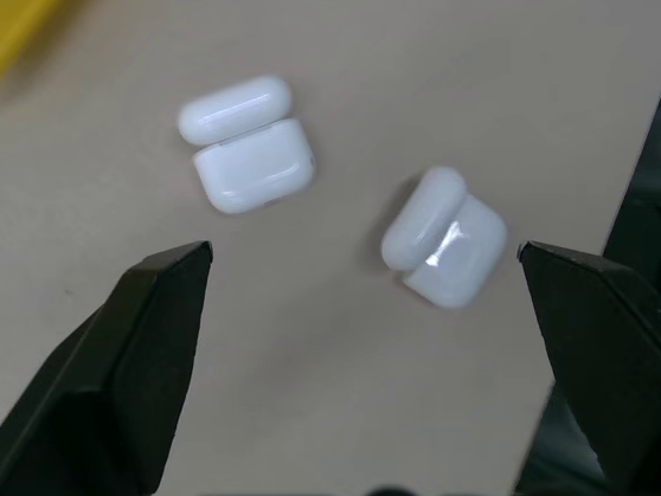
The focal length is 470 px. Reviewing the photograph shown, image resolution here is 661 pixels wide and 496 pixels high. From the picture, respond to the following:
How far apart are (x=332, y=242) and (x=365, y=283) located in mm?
23

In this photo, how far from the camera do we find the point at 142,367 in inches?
2.59

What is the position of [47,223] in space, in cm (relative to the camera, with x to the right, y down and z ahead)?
(-11.8, -1.0, 19.0)

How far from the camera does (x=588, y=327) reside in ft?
0.259

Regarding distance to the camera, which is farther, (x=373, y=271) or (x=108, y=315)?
(x=373, y=271)

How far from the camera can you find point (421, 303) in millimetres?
202

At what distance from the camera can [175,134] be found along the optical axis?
0.664ft

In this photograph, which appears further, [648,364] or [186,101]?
[186,101]

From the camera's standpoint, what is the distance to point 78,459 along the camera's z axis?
0.061 m

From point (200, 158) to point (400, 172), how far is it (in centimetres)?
8.7

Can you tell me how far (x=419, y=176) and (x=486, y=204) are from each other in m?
0.033

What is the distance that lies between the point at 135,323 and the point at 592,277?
74mm

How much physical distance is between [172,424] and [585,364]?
69 mm

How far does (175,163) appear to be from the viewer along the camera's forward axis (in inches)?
7.89

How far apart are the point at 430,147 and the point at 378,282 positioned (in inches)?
2.64

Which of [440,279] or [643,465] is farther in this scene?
[440,279]

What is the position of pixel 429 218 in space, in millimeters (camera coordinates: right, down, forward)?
(38, -12, 182)

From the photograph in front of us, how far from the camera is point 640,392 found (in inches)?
2.63

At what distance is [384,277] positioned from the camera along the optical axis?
0.202 meters

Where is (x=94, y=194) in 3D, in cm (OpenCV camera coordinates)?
(-10.0, -2.3, 19.4)

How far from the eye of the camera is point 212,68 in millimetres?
208
